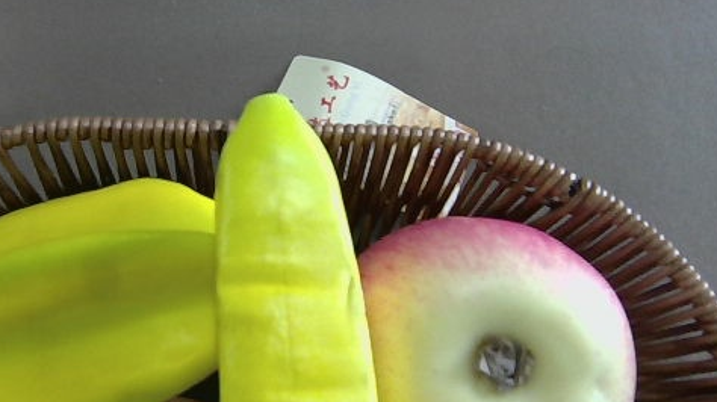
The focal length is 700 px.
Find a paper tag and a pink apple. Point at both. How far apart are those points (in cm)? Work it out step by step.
Paper tag: at (330, 91), depth ≈ 24.8 cm
Pink apple: at (504, 343), depth ≈ 16.5 cm
Difference across the image ≈ 7.9 cm
Depth difference = 24.8 - 16.5 = 8.3 cm
Distance = sqrt(difference across the image^2 + depth difference^2) = sqrt(7.9^2 + 8.3^2) = 11.5 cm
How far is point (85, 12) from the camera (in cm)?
26.3
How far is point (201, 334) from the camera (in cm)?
18.3
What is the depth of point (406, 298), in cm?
17.0
